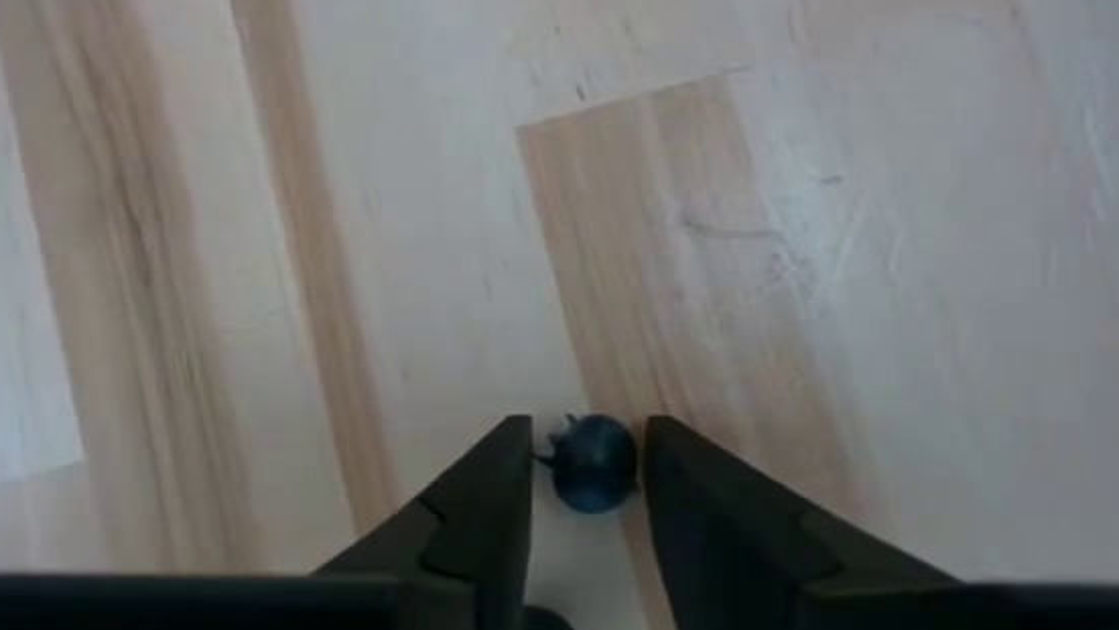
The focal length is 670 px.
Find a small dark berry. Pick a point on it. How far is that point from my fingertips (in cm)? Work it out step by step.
Where the fingertips would meet: pixel (597, 444), depth ≈ 10.9 cm
Small dark berry: pixel (594, 464), depth ≈ 10.6 cm
Forward = object depth − fingertip depth = 10.6 − 10.9 = -0.3 cm
Right of the fingertips ≈ -0.1 cm
Down from the fingertips ≈ 0.3 cm
Total distance = √(forward² + right² + down²) = √((-0.3)² + (-0.1)² + 0.3²) = 0.4 cm
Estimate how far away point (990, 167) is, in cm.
11.1
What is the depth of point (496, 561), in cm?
6.7
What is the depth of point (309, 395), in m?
0.114
